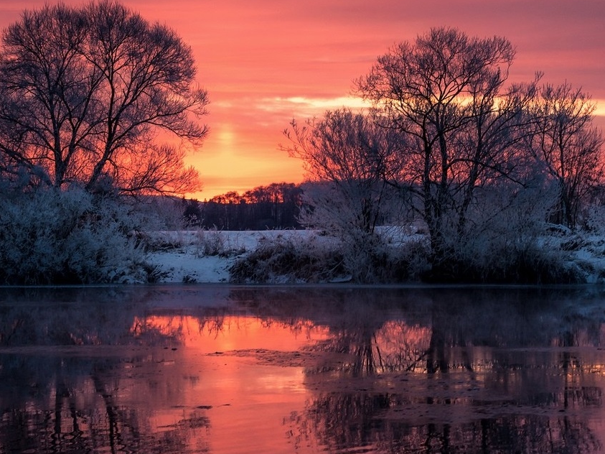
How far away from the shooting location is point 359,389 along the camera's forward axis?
12.3 metres

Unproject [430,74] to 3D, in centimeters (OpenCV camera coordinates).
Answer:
(437, -522, 3484)

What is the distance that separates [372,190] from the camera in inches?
1405

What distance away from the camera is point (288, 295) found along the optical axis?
2975cm

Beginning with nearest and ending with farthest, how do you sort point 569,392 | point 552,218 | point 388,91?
point 569,392 → point 388,91 → point 552,218

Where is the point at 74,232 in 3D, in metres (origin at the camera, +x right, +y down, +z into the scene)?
(-8.13, 0.19, 35.82)

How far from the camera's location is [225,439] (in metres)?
9.49

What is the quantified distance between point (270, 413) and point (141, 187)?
28333mm

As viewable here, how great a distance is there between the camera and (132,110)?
127ft

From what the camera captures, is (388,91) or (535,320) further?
(388,91)

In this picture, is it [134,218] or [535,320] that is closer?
[535,320]

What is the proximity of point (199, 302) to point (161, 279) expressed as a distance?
405 inches

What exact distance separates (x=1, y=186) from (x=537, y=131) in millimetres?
19830

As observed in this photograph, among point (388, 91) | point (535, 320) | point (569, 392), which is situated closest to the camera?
point (569, 392)

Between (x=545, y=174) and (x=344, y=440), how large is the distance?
31.8 meters

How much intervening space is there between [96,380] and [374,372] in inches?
147

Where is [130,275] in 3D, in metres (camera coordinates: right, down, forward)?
(-6.31, 1.78, 37.02)

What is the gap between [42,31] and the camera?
37.0 meters

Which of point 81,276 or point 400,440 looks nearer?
point 400,440

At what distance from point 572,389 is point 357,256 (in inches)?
903

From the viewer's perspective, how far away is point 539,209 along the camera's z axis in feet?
113

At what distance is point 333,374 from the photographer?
13544 millimetres

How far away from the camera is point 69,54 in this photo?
37.3m
